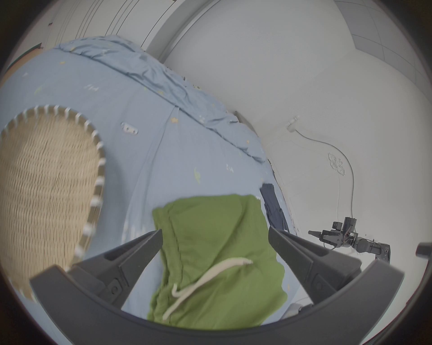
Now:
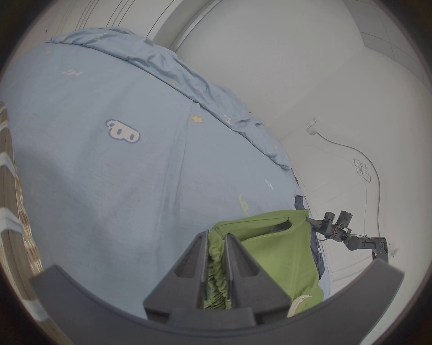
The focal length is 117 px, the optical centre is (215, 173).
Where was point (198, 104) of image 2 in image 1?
[178, 108]
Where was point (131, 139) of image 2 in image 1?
[133, 133]
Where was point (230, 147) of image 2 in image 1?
[197, 139]
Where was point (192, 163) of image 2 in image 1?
[165, 146]
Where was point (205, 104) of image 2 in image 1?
[184, 108]
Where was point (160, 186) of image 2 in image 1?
[147, 154]
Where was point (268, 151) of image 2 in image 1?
[239, 145]
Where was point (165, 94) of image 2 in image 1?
[154, 103]
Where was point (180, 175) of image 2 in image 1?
[158, 151]
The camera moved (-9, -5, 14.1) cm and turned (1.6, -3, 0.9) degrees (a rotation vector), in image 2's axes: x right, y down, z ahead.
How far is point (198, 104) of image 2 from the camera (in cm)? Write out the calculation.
Same point in image 1: (178, 108)
Lens distortion: too large to triangulate
Depth by eye ≈ 35.0 cm
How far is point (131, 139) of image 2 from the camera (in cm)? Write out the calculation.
Same point in image 1: (133, 133)
Lens distortion: too large to triangulate
Depth by eye ≈ 12.9 cm
